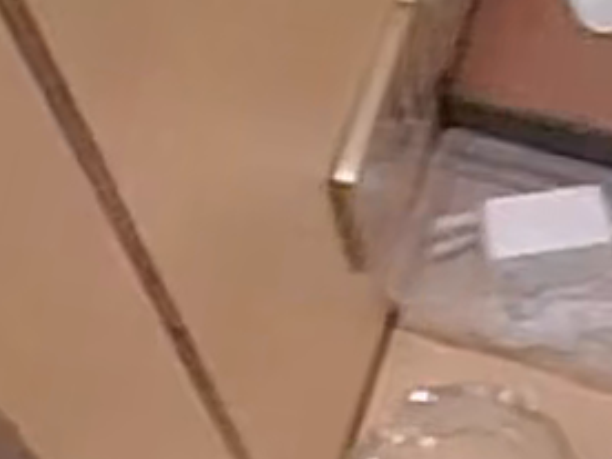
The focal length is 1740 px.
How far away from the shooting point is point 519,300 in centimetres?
78.2

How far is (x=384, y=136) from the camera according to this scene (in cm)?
69.1

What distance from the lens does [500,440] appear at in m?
0.75

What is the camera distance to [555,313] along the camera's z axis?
2.536ft

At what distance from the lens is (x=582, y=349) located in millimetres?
758

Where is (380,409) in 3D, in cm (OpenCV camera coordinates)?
(3.4, 8.0, 78.9)

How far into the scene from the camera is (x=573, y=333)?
2.508 ft

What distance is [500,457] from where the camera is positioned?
2.452 ft

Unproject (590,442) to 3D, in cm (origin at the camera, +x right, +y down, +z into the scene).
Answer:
(12.2, 9.2, 74.6)

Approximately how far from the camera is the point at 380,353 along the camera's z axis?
793 mm

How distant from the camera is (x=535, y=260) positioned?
0.77 meters

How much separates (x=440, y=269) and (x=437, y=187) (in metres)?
0.04

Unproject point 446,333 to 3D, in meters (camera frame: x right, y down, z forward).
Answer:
(0.063, 0.047, 0.786)
